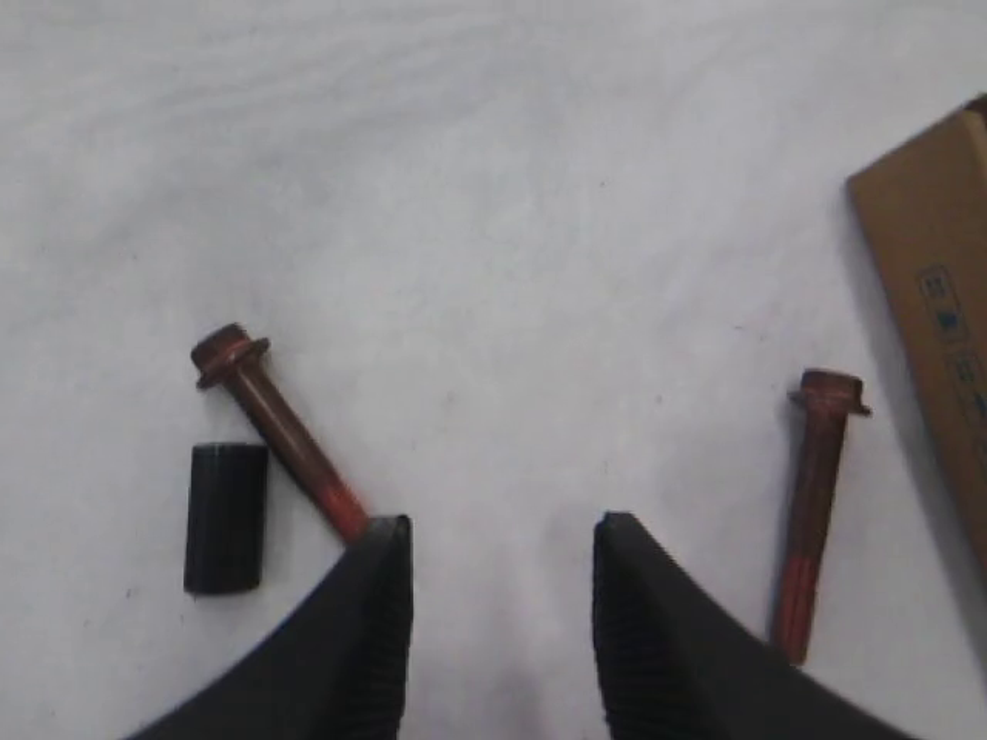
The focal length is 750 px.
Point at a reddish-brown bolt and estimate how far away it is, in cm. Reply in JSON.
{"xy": [830, 396], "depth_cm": 19.5}
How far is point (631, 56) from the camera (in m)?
0.21
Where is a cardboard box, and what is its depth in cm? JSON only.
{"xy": [919, 199], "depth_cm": 17.9}
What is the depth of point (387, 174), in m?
0.20
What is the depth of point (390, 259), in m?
0.20
